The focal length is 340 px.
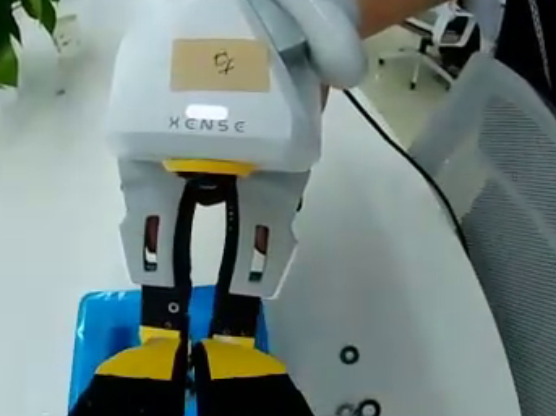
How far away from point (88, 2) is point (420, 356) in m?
1.251

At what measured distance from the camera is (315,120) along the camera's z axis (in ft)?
0.368

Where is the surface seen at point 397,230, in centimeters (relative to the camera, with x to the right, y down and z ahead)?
(12.1, 2.3, 32.8)

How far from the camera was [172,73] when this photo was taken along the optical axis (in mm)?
80

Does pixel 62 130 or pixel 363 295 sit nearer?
pixel 363 295

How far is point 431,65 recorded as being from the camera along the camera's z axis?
204.4 cm

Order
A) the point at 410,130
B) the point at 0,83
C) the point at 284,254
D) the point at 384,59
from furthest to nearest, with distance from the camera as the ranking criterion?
the point at 384,59 > the point at 410,130 > the point at 0,83 > the point at 284,254

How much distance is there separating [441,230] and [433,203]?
0.037 m

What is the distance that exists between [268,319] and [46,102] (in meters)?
0.479

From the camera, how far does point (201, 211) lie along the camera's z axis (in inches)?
12.75

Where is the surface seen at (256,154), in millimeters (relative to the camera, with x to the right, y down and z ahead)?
(-5, -14, 89)

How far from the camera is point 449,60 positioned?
2.036 meters

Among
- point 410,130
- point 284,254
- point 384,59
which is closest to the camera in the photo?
point 284,254

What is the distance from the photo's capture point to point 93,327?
0.636ft

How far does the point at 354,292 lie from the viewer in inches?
11.10

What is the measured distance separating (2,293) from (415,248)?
1.291ft

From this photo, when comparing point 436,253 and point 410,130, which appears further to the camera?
point 410,130

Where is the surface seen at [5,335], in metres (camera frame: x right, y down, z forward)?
(-0.222, 0.118, 0.209)

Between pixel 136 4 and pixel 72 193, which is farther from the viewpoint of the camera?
pixel 136 4

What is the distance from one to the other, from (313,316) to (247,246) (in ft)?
0.459

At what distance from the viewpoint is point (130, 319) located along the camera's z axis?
228 mm

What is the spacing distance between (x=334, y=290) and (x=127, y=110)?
240 mm

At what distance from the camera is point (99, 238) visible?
290 mm
